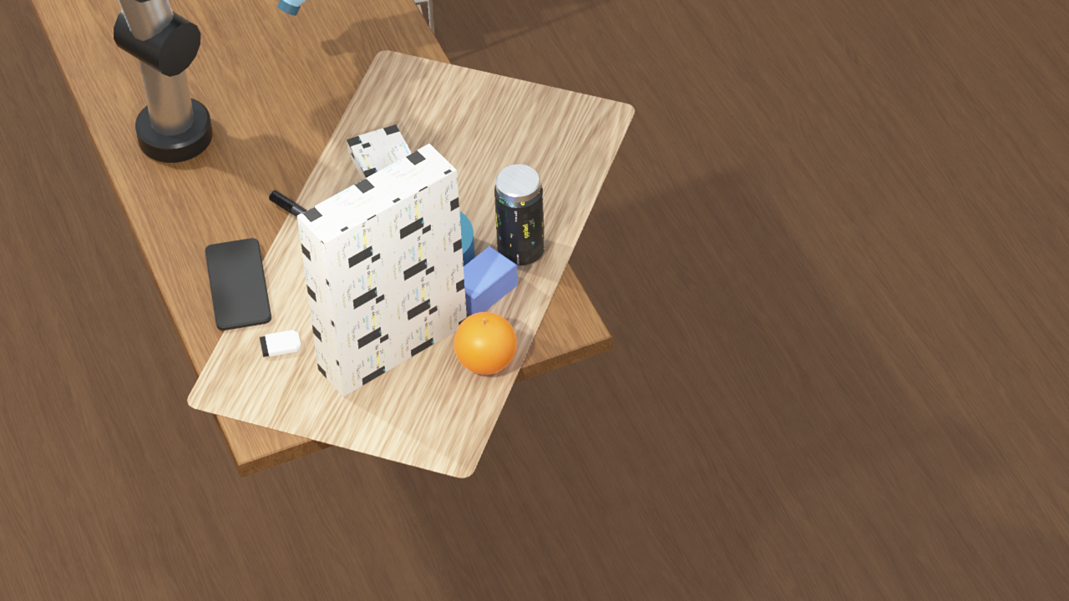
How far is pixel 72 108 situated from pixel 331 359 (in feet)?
5.88

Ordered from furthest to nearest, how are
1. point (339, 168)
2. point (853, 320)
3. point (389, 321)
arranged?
point (853, 320)
point (339, 168)
point (389, 321)

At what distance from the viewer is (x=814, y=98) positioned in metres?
4.85

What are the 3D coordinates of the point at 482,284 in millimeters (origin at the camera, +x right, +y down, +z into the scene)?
(-67, -21, 3346)

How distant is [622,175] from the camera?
4731 mm

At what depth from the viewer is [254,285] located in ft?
11.15

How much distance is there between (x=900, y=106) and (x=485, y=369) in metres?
1.79

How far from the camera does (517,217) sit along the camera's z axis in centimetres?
334.5

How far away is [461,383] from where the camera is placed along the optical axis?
3294 millimetres

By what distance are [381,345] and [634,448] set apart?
1130 mm

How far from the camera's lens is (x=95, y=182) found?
4.75 meters

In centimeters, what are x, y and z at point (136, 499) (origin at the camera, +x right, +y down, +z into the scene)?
(-65.1, 32.6, 427.6)

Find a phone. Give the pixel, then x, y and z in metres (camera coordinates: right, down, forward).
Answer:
(238, 284), at (-0.385, -0.021, 3.402)

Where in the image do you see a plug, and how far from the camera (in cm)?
[280,343], 333.0 cm

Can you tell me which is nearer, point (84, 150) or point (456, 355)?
point (456, 355)

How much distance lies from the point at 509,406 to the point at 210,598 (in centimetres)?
60.8

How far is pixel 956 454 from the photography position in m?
4.30

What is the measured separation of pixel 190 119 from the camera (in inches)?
139.82

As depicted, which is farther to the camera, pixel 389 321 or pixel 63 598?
pixel 63 598
